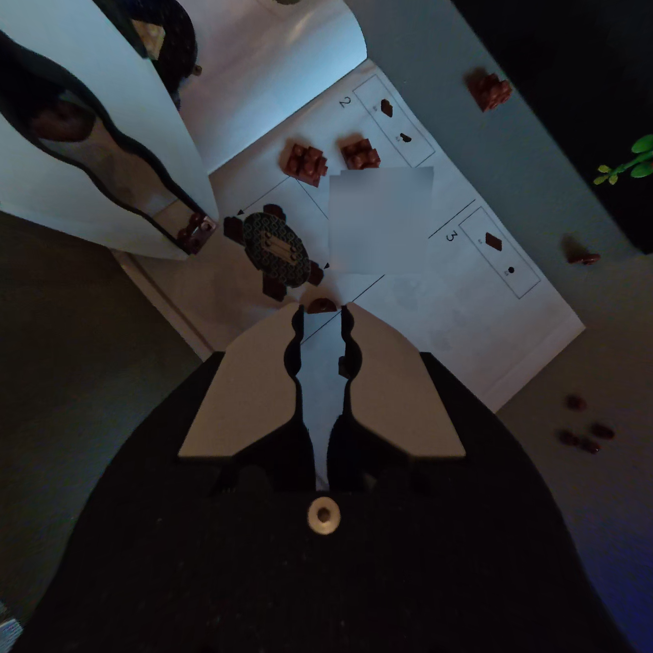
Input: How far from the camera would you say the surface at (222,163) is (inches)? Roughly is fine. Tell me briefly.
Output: The surface at (222,163) sits 6 in from the camera.
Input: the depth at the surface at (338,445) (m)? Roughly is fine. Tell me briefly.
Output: Seen from the camera, the surface at (338,445) lies at a depth of 0.15 m.
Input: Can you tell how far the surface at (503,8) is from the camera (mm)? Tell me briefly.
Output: Relative to the camera, the surface at (503,8) sits at a depth of 145 mm.
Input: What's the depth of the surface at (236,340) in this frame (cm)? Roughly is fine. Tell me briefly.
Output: In camera coordinates, the surface at (236,340) has a depth of 10 cm.
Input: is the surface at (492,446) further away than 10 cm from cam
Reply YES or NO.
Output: NO.
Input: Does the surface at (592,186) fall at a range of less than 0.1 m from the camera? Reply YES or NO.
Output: NO.
